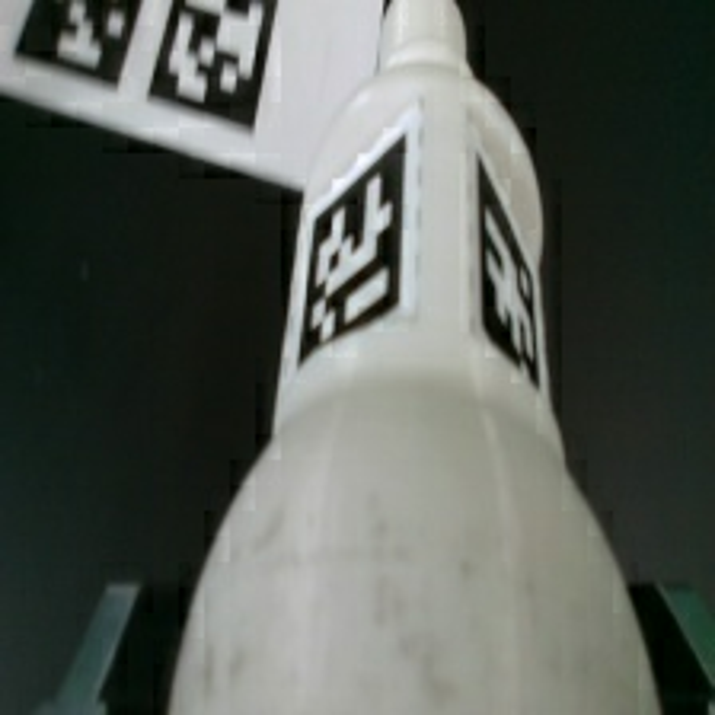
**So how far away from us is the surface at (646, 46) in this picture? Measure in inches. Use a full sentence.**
The surface at (646, 46) appears at a camera distance of 10 in.

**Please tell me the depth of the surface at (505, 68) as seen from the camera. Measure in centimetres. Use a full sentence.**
Seen from the camera, the surface at (505, 68) lies at a depth of 24 cm.

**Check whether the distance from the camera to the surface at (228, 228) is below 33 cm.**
Yes

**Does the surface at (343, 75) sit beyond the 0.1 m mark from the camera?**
Yes

